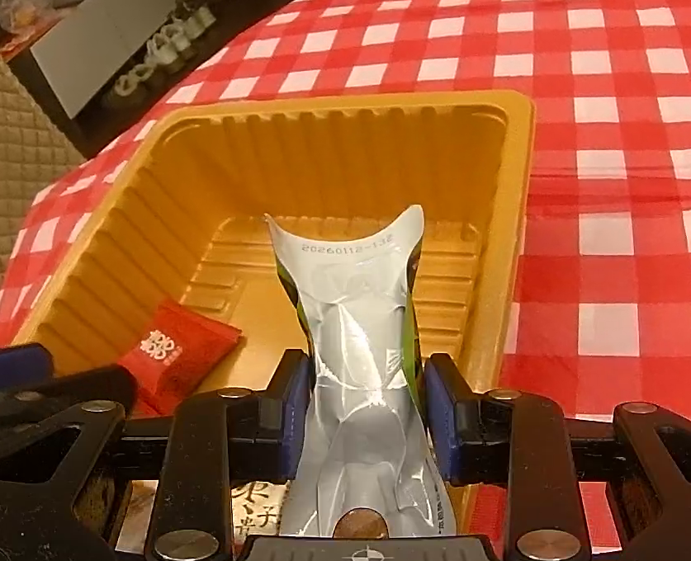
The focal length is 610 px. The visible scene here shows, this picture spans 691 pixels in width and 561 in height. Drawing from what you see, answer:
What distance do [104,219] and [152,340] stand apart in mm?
70

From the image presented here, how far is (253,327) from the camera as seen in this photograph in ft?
1.029

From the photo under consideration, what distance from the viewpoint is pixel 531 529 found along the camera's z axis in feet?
0.207

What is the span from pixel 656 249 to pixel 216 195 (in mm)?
247

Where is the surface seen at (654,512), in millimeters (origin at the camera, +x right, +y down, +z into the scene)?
(37, 29, 65)

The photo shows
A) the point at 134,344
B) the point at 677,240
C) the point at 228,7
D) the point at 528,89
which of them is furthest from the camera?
the point at 228,7

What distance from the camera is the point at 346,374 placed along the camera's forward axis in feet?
0.440

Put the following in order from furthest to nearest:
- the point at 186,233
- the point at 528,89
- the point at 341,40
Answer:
the point at 341,40
the point at 528,89
the point at 186,233

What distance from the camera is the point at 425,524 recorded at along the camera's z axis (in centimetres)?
11.8

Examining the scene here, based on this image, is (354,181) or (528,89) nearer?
(354,181)

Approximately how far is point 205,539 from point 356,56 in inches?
17.67

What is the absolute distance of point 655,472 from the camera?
7.0 centimetres

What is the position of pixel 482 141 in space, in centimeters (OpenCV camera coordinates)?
(6.6, -6.6, 28.6)

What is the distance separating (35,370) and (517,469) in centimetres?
18.4

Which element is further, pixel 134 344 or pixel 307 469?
pixel 134 344

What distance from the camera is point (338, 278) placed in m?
0.151

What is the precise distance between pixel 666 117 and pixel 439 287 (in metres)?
0.182

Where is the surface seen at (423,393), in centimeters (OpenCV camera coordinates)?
(1.7, 2.5, 13.2)

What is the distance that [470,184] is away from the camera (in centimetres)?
30.2

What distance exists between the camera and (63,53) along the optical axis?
1916 mm

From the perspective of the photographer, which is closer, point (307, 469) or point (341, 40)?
point (307, 469)

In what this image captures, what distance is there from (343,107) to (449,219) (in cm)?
8.1

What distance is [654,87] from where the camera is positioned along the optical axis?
0.349 meters
